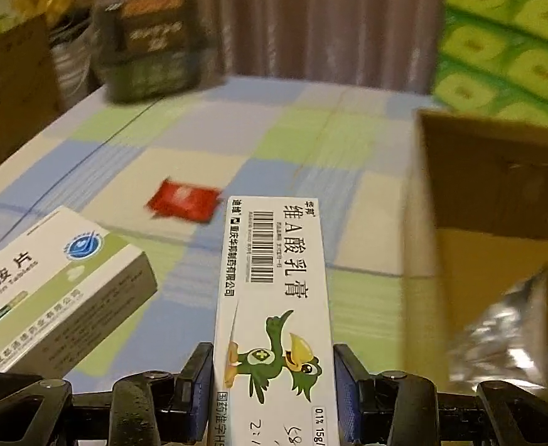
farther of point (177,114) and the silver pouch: Point (177,114).
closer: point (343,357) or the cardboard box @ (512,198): Point (343,357).
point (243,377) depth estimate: 0.126 m.
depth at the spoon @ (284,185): No spoon in view.
